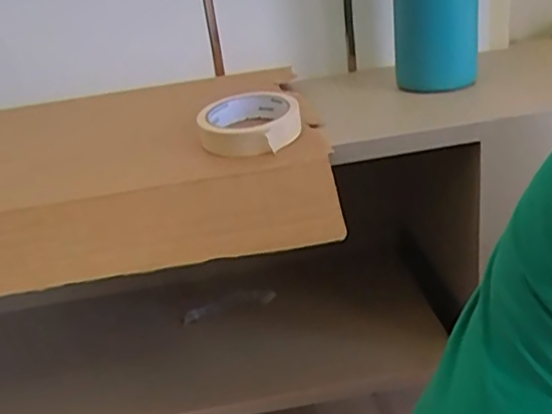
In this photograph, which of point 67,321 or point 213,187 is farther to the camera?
point 67,321

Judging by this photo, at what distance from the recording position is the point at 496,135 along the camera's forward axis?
0.558 meters

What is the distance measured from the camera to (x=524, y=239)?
26.1 cm

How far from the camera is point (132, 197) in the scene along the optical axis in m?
0.482

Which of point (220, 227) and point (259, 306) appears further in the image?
point (259, 306)

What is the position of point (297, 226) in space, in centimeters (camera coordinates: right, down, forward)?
(1.8, 1.6, 47.9)

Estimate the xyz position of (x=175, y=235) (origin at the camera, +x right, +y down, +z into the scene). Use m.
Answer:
(-0.082, 0.023, 0.468)

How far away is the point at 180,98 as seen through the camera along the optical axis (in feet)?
2.383

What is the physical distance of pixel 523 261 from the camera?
257mm

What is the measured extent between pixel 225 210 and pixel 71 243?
0.127 metres

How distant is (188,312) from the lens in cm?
80.8

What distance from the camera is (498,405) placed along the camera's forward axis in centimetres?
25.9

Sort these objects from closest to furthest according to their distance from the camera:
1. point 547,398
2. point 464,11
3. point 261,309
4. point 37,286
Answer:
point 547,398 < point 37,286 < point 464,11 < point 261,309

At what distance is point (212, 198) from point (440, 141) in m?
0.227

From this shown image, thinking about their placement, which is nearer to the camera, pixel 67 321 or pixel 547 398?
pixel 547 398

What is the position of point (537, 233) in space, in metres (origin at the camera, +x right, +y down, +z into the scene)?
(0.115, 0.012, 0.254)

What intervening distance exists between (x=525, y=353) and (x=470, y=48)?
47.4cm

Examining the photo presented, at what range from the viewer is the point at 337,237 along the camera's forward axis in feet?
1.564

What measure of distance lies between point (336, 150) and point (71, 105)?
0.300 metres

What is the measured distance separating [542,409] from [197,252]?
0.926ft

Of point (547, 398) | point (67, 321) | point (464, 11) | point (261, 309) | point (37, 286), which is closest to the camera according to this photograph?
point (547, 398)

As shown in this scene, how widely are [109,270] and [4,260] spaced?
3.55 inches

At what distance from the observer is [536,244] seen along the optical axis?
25.2cm
